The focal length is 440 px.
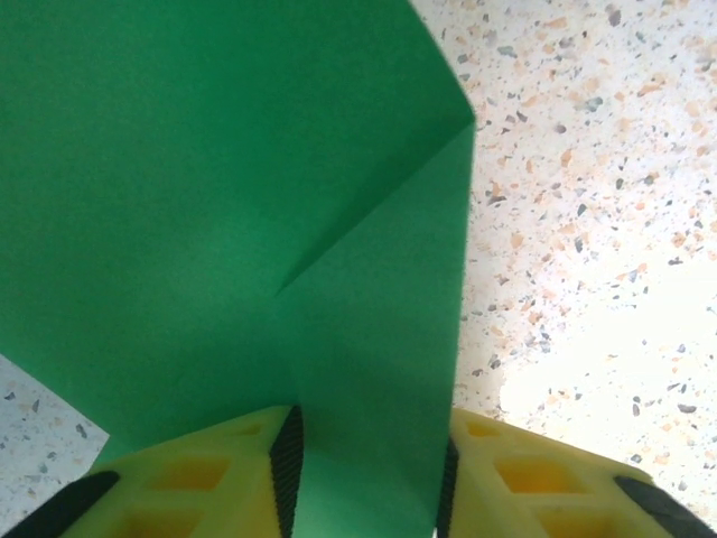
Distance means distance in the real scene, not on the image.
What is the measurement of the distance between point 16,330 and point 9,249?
2.1 cm

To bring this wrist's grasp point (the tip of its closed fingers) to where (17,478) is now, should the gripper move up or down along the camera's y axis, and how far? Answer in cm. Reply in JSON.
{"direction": "down", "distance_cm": 2.5}

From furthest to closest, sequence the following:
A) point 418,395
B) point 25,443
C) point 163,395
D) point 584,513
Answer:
point 25,443 → point 163,395 → point 418,395 → point 584,513

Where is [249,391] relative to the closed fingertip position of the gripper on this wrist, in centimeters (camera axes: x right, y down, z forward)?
(-2.5, -0.7, 0.2)

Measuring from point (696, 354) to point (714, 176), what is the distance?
42 millimetres

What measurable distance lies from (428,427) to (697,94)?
0.093 m

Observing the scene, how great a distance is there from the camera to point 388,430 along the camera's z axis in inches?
3.23

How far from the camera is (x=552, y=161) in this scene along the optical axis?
10.0cm

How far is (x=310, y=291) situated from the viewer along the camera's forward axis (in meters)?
0.081

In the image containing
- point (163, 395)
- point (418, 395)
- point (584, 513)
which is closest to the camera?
point (584, 513)

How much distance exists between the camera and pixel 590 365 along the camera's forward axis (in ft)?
0.345

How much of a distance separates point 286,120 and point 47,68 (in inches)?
1.84

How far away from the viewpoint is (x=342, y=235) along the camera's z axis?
0.251 ft

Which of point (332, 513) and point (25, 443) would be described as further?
point (25, 443)

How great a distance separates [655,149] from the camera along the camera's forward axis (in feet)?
0.320

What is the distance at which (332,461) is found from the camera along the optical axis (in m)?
0.090

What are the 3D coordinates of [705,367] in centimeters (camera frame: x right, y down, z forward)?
(8.3, 2.4, 10.3)

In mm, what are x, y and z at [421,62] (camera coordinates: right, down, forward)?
(11, -36, 75)

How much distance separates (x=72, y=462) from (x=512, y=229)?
5.26 inches

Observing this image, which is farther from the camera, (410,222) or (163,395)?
(163,395)

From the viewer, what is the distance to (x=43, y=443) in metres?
0.120

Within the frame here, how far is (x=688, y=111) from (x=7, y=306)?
159mm

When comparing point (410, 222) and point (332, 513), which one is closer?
point (410, 222)

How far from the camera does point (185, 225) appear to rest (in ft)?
0.284

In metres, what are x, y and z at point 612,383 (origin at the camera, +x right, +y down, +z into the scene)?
(0.062, 0.028, 0.105)

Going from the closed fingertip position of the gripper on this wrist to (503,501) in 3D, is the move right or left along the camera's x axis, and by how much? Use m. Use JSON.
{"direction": "right", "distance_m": 0.018}

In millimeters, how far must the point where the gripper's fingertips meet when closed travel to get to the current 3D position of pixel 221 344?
36
